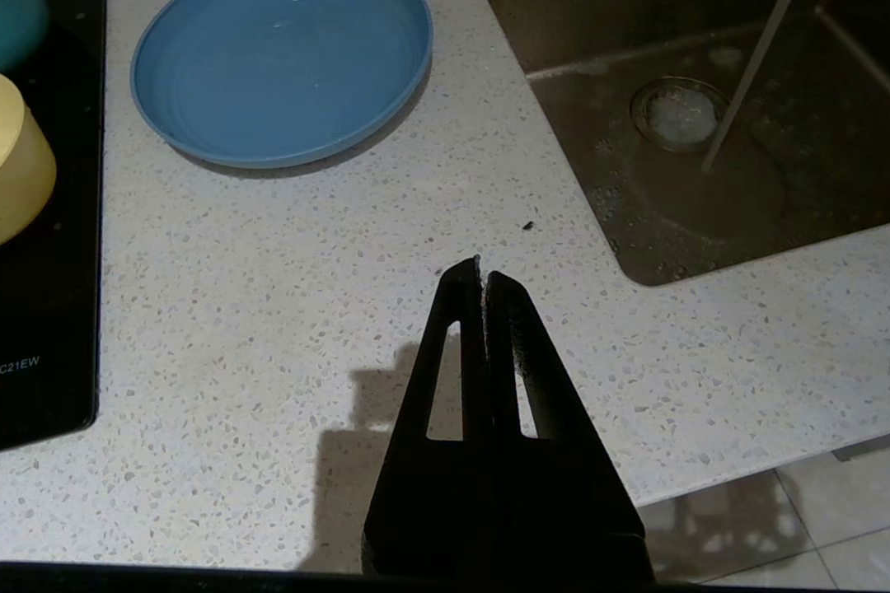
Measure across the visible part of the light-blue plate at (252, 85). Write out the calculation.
True size ≈ 18.7 cm
Opposite edges: (130, 85), (420, 85)
Size in the image = 420 − 130 = 290 px
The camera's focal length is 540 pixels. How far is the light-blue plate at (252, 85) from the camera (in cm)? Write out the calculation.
Depth = focal length × true size / size in the image = 540 × 18.7 / 290 = 34.8 cm
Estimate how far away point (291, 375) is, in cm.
28.3
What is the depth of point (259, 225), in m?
0.323
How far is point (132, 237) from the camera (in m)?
0.327
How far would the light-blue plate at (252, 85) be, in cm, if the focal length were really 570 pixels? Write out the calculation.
Depth = focal length × true size / size in the image = 570 × 18.7 / 290 = 36.8 cm
